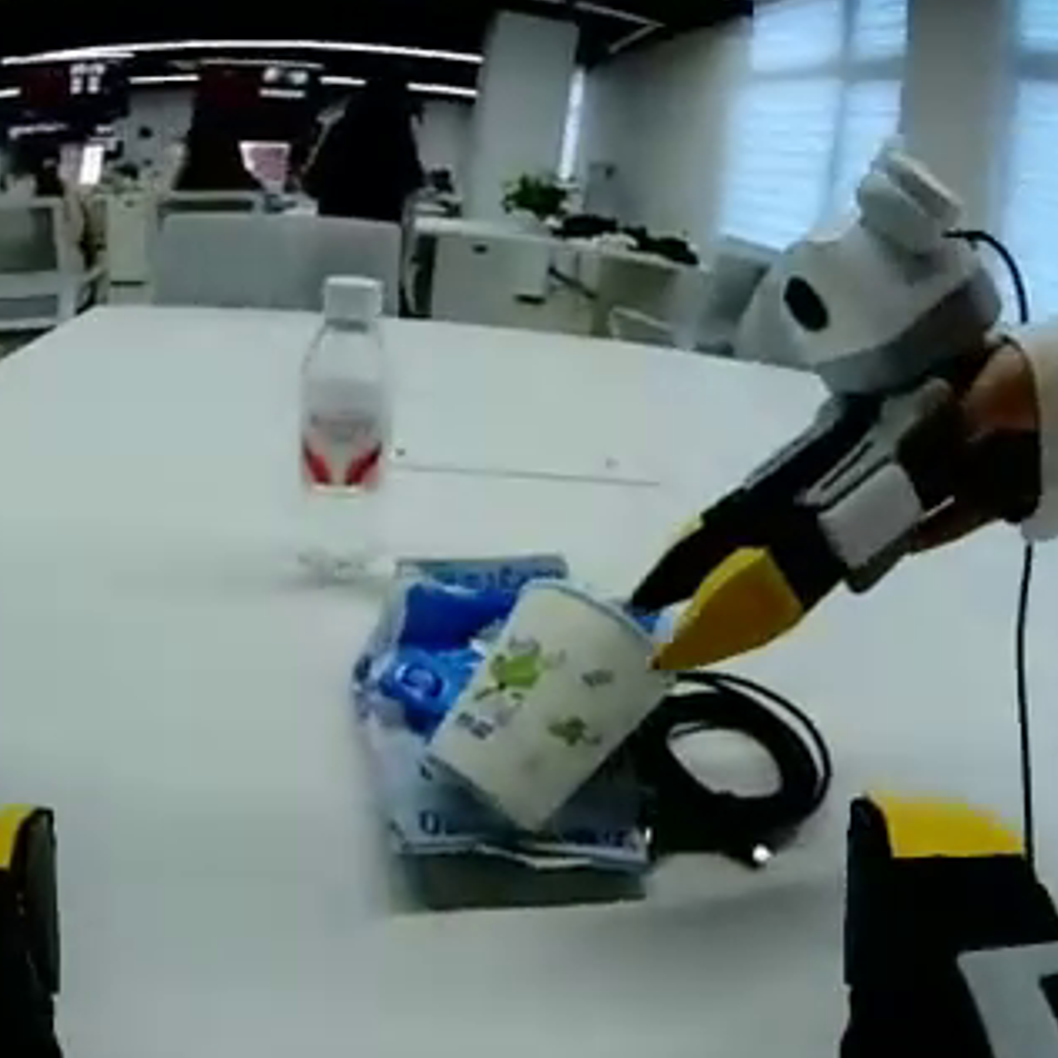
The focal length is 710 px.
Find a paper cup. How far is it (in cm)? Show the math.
Position in the image: (560, 691)
Endpoints: (481, 794), (617, 611)
Size in the image = √((617 − 481)² + (794 − 611)²) = 228 px
Physical size ≈ 8.3 cm
Depth = focal length × physical size ÷ size in the image = 710 × 8.3 ÷ 228 = 25.8 cm
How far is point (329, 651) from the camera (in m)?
0.37
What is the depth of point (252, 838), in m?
0.25
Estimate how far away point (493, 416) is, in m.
0.75
